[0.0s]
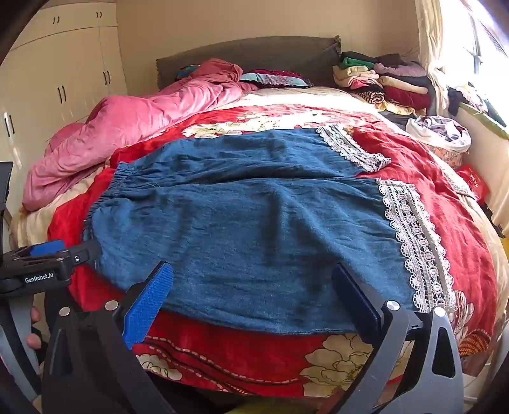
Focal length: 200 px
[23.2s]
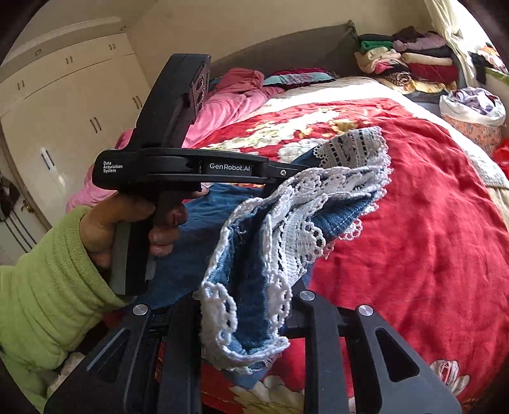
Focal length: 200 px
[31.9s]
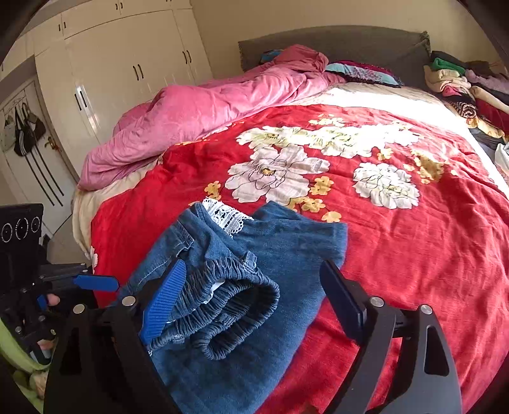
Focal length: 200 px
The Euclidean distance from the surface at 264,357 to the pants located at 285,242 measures 107 millimeters.
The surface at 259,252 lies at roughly 186 millimeters from the camera.
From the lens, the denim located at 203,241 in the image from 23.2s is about 226 millimeters away.
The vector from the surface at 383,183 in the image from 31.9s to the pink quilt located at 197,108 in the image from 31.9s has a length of 547 millimeters.
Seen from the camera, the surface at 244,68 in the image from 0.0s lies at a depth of 1662 millimeters.
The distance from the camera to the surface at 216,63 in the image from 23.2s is 1797 millimeters.
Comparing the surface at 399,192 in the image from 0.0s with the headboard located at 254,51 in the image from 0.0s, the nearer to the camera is the surface at 399,192 in the image from 0.0s.
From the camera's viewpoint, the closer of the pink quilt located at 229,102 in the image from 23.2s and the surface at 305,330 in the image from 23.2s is the surface at 305,330 in the image from 23.2s.
